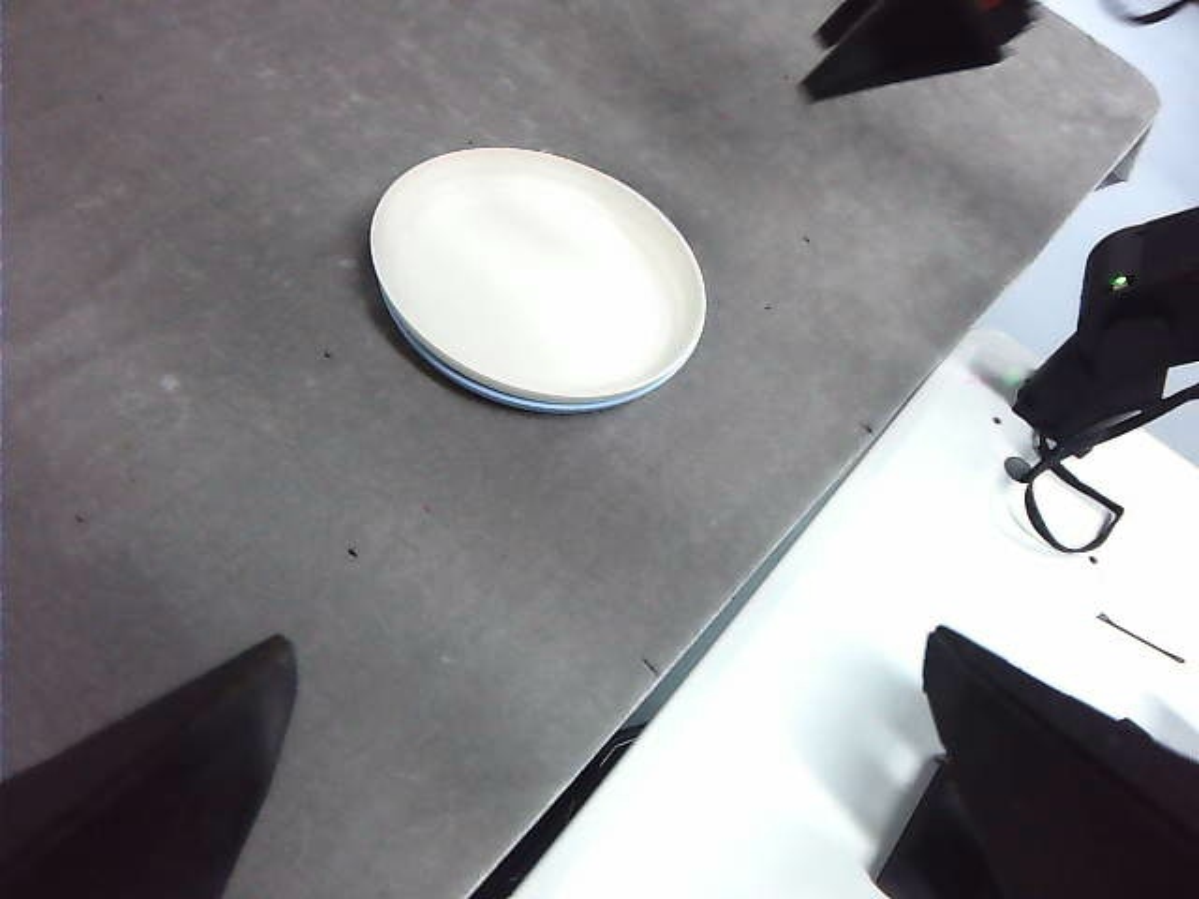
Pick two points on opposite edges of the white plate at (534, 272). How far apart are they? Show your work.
Actual span ≈ 20.1 cm
Edges: (376, 216), (697, 336)
Span in pixels = √((697 − 376)² + (336 − 216)²) = 343 px
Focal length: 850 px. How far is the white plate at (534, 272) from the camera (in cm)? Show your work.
Depth = focal length × actual span / span in pixels = 850 × 20.1 / 343 = 49.8 cm
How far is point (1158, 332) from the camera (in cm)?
46.6
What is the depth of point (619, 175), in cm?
61.5
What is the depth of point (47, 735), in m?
0.35
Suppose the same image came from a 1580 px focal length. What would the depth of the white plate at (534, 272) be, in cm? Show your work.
Depth = focal length × actual span / span in pixels = 1580 × 20.1 / 343 = 92.6 cm
